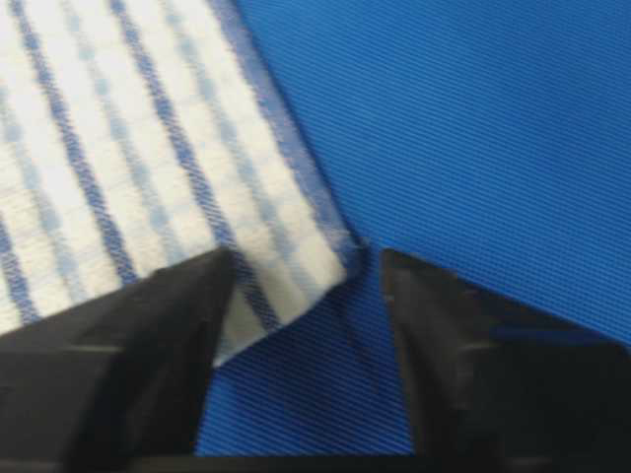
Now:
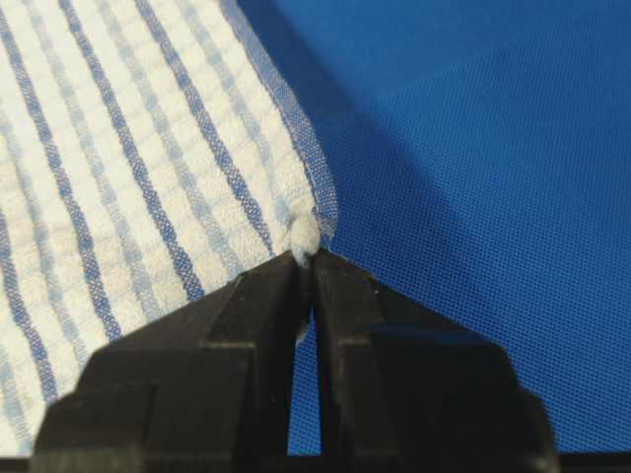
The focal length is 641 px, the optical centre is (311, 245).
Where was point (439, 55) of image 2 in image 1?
out of view
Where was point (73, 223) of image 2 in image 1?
out of view
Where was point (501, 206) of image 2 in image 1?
[522, 109]
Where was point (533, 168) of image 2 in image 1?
[563, 60]
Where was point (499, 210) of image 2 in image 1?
[520, 114]
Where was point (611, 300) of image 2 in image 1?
out of view
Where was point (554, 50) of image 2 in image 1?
out of view
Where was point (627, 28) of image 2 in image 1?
out of view
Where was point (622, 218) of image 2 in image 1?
out of view
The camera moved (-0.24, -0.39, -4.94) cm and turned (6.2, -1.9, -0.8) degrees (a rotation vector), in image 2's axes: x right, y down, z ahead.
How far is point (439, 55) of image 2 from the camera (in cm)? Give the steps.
Match in image 1: out of view, so can't triangulate
Depth by eye ≈ 25.6 cm
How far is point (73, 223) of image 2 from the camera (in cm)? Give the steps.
Match in image 1: out of view, so can't triangulate
Depth by eye ≈ 21.6 cm
